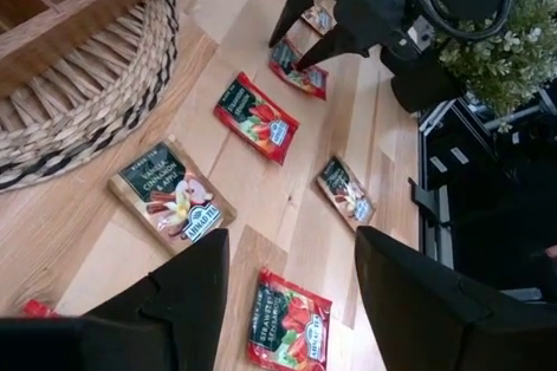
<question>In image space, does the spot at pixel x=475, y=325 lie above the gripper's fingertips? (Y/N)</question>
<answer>N</answer>
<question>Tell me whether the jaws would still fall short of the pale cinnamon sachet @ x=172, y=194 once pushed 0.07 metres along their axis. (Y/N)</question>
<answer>Y</answer>
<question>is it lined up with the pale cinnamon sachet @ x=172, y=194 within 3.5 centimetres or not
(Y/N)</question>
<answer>N</answer>
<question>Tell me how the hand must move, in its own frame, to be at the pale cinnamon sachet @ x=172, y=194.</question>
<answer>left by 0.069 metres, then down by 0.040 metres, then forward by 0.139 metres</answer>
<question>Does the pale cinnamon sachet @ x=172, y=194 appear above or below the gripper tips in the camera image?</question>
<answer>above</answer>
